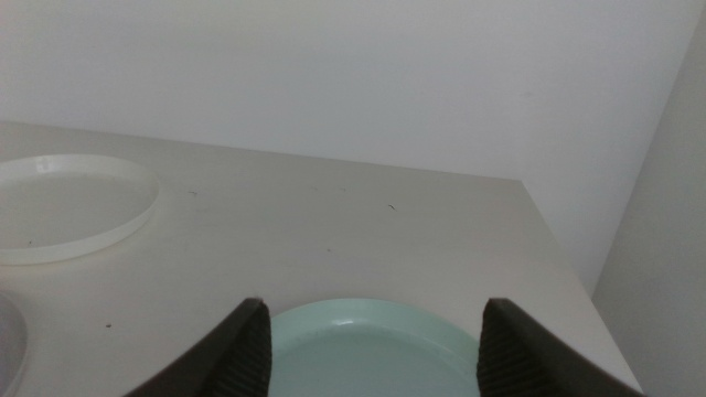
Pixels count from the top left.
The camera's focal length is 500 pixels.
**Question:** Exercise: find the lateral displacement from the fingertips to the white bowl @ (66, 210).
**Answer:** 10.9 inches left

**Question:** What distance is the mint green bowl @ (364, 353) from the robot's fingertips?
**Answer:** approx. 9.2 inches

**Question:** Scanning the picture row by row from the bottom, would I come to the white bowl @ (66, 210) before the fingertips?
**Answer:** no

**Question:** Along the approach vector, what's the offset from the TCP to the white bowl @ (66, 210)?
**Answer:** approx. 13.2 inches

